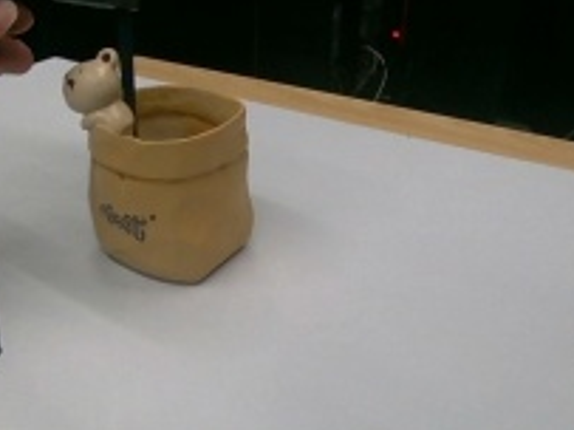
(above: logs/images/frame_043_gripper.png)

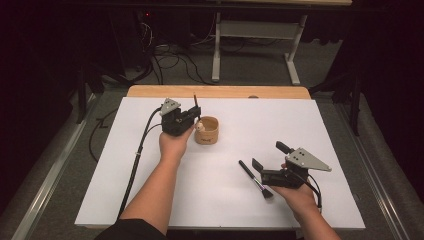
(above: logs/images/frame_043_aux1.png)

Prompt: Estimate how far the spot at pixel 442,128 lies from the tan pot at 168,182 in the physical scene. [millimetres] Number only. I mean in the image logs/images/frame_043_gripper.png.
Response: 303

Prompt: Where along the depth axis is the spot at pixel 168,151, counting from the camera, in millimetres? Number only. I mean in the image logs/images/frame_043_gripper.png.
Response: 261

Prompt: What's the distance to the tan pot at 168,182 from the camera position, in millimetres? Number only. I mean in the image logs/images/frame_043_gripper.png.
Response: 269

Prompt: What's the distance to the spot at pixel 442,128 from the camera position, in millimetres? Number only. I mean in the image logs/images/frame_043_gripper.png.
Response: 508

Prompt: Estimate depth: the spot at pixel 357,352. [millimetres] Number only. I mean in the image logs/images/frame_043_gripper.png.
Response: 260

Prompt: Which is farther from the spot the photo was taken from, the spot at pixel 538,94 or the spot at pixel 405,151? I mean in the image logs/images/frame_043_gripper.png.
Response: spot at pixel 538,94

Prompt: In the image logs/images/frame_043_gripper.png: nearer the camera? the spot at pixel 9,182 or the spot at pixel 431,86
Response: spot at pixel 9,182

